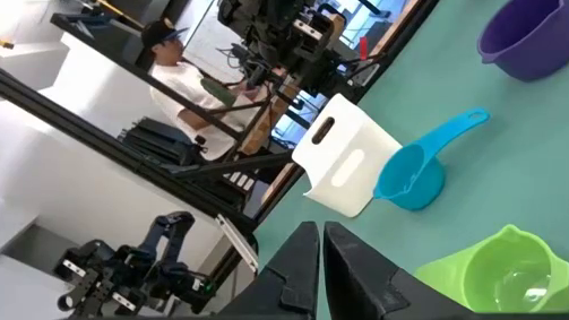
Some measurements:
If a spotlight crossed the photo starting at the right edge, would it light the light blue cup at column 419, row 186 after or before lighting the centre?
Before.
Applying a synthetic depth-of-field filter focused right near the lens, which would lose more detail, the green cup at column 506, row 276 or the light blue cup at column 419, row 186?
The light blue cup.
Suppose the light blue cup at column 419, row 186 is rotated so it points at the green cup at column 506, row 276. Does it then point left or right in the camera's view?
Right.
Judging sizes from this photo as if everything were the same distance away, would you overestimate or underestimate the size of the light blue cup at column 419, row 186 relative to the green cup at column 506, row 276?
Underestimate.
